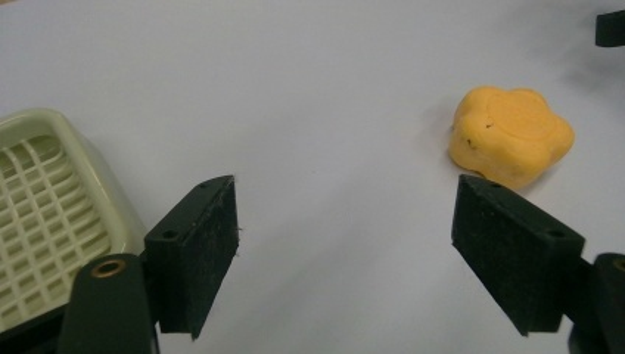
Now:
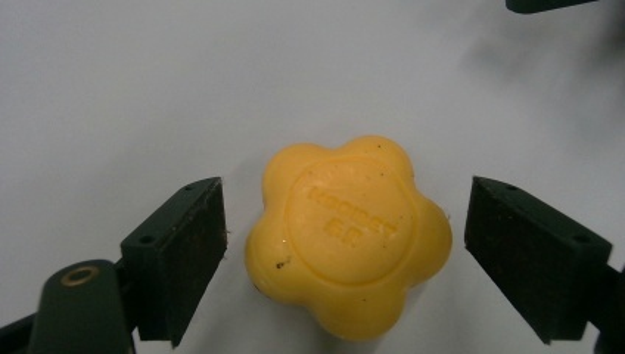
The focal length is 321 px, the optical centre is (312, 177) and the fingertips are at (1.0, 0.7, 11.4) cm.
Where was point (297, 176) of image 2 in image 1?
[490, 95]
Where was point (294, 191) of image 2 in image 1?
[490, 101]
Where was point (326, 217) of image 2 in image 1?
[509, 112]
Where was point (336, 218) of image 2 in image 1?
[514, 114]
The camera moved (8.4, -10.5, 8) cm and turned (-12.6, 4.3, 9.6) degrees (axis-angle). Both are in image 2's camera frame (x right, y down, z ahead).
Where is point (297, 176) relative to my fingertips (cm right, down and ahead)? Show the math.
Same point in image 1: (490, 95)
Lens distortion: small
Corrected for the turn = (490, 95) rotated by (12.6, -4.3, -9.6) degrees = (452, -10)
Parallax in y = -10 − 176 = -186 px
Pixels from centre = -10 − 177 = -187 px
Depth = (focal length × move down − pixels from centre × move ahead) ÷ parallax = (321 × (-10.5) − (-187) × 8) ÷ (-186) = (-3370.5 − (-1496)) ÷ (-186) = -1874.5 ÷ (-186) = 10.1 cm
Right of the camera = (x − centre x) × depth ÷ focal length = (297 − 312) × 10.1 ÷ 321 = -0.5 cm
Down from the camera = (y − centre y) × depth ÷ focal length = (176 − 177) × 10.1 ÷ 321 = 0.0 cm
From the fingertips = (right, down, depth) − fingertips = (-0.5, 0.0, 10.1) − (1.0, 0.7, 11.4) = (-1.5, -0.7, -1.3) cm
If I closed now, would that point be between the fingertips? maybe
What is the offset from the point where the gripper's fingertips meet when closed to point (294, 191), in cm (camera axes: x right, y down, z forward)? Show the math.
Same point in image 1: (490, 101)
Lens distortion: small
Corrected for the turn = (490, 101) rotated by (12.6, -4.3, -9.6) degrees = (452, -3)
Parallax in y = -3 − 191 = -194 px
Pixels from centre = -3 − 177 = -180 px
Depth = (focal length × move down − pixels from centre × move ahead) ÷ parallax = (321 × (-10.5) − (-180) × 8) ÷ (-194) = (-3370.5 − (-1440)) ÷ (-194) = -1930.5 ÷ (-194) = 10.0 cm
Right of the camera = (x − centre x) × depth ÷ focal length = (294 − 312) × 10.0 ÷ 321 = -0.6 cm
Down from the camera = (y − centre y) × depth ÷ focal length = (191 − 177) × 10.0 ÷ 321 = 0.4 cm
From the fingertips = (right, down, depth) − fingertips = (-0.6, 0.4, 10.0) − (1.0, 0.7, 11.4) = (-1.6, -0.3, -1.4) cm
If I closed now, would that point be between the fingertips? yes
